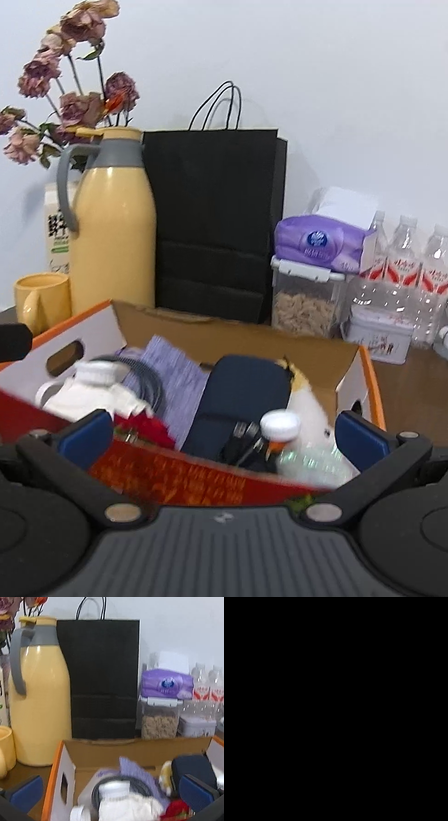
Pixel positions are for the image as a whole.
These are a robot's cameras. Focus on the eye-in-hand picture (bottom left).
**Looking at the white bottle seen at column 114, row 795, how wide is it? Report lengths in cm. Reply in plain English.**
Close to 2.3 centimetres.

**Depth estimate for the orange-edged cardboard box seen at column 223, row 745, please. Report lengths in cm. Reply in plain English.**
About 40.2 centimetres from the camera.

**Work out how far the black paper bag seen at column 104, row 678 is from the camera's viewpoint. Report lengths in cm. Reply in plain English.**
Its depth is about 54.4 centimetres.

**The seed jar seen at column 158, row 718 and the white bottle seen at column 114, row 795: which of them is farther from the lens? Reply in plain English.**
The seed jar is further away.

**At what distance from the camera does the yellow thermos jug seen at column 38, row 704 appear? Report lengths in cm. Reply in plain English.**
Around 40.4 centimetres.

